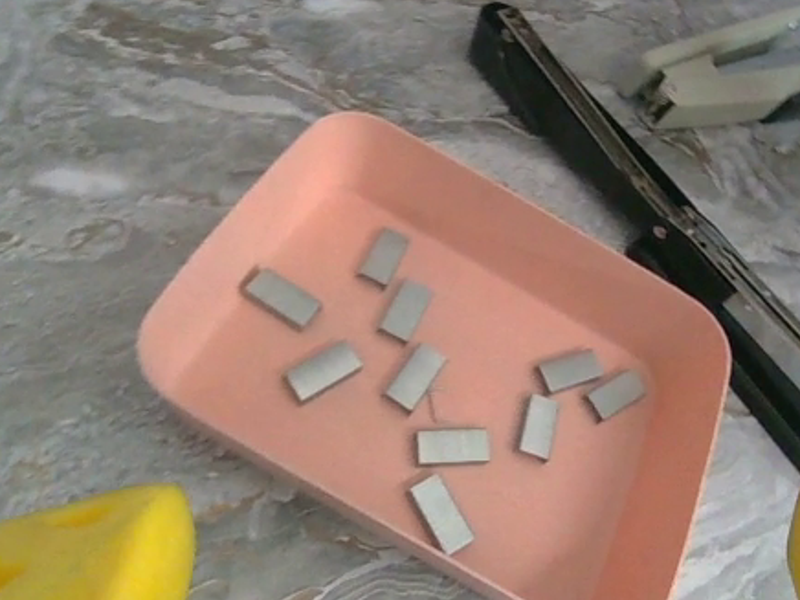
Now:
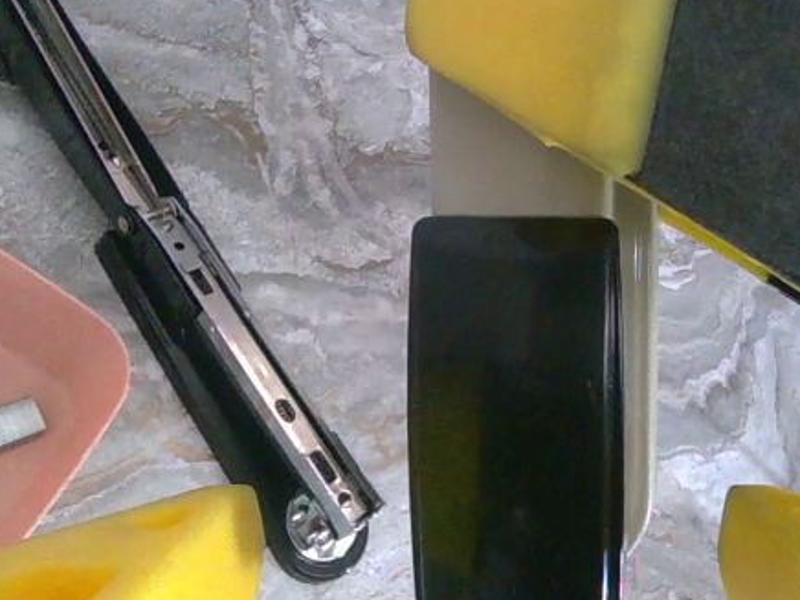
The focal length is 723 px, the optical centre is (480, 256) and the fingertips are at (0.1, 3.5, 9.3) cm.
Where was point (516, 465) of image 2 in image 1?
out of view
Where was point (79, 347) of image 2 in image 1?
[670, 328]
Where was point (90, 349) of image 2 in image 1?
[681, 329]
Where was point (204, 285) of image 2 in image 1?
[729, 273]
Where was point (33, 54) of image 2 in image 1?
[565, 109]
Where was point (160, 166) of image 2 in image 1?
[669, 181]
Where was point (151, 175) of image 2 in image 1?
[664, 189]
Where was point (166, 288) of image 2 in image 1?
[694, 280]
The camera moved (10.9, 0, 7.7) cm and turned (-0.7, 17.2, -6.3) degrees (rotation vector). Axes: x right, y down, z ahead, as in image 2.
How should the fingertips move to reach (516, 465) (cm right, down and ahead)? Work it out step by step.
Same point in image 1: out of view, so can't triangulate
Estimated depth ≈ 7.6 cm
Right of the camera = (x - centre x) × depth / focal length = (516 - 480) × 7.6 / 723 = 0.4 cm
Down from the camera = (y - centre y) × depth / focal length = (465 - 256) × 7.6 / 723 = 2.2 cm
From the fingertips = (right, down, depth) - fingertips = (0.4, 2.2, 7.6) - (0.1, 3.5, 9.3) = (0.3, -1.3, -1.7) cm
Would the fingertips close on that exact spot? no
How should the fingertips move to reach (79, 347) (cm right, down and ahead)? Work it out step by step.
Same point in image 1: (670, 328)
Lens distortion: small
Without the rotation = (670, 328) rotated by (0.7, -17.2, 6.3) degrees = (441, 325)
Disparity in x = 441 - 79 = 362 px
Pixels from centre = 441 - 480 = -39 px
Depth = (focal length × move right - pixels from centre × move ahead) / disparity = (723 × 10.9 - (-39) × 7.7) / 362 = (7880.7 - (-300.3)) / 362 = 8181 / 362 = 22.6 cm
Right of the camera ≈ -12.7 cm
Down from the camera ≈ 2.9 cm
From the fingertips = (right, down, depth) - fingertips = (-12.7, 2.9, 22.6) - (0.1, 3.5, 9.3) = (-12.8, -0.6, 13.3) cm
Would the fingertips close on that exact spot? no
